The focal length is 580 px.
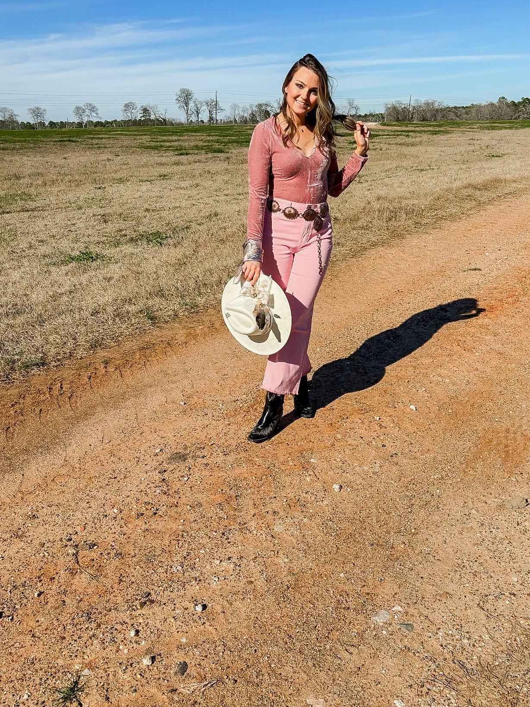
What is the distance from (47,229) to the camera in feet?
42.0

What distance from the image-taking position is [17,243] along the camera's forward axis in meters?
11.5

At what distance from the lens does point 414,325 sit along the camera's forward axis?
6.10m

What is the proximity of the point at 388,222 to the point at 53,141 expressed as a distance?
4956cm

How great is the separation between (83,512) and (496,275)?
6065 mm

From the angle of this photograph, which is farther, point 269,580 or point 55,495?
point 55,495

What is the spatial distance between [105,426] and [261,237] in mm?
1854

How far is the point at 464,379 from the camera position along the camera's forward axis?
4.82m

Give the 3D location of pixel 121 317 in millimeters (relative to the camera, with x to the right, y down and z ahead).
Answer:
(-1618, -417, 6642)

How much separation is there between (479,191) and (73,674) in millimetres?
13822

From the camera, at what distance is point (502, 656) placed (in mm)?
2474

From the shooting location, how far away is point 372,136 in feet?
159

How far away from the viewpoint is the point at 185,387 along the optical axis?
16.2ft

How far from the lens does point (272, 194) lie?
12.0 ft

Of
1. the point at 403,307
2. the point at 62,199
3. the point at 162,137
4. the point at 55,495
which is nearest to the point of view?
the point at 55,495

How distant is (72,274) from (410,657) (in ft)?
24.8

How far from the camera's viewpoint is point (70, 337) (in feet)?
20.0

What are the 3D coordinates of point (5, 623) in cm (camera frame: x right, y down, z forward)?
(-118, 122, 277)

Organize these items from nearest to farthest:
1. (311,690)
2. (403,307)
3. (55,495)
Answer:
(311,690) → (55,495) → (403,307)

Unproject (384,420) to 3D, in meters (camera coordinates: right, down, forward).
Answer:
(0.87, 0.48, 4.27)

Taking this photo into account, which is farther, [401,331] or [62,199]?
[62,199]

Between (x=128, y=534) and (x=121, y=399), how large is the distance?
5.55 ft

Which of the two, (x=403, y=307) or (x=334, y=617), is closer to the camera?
(x=334, y=617)
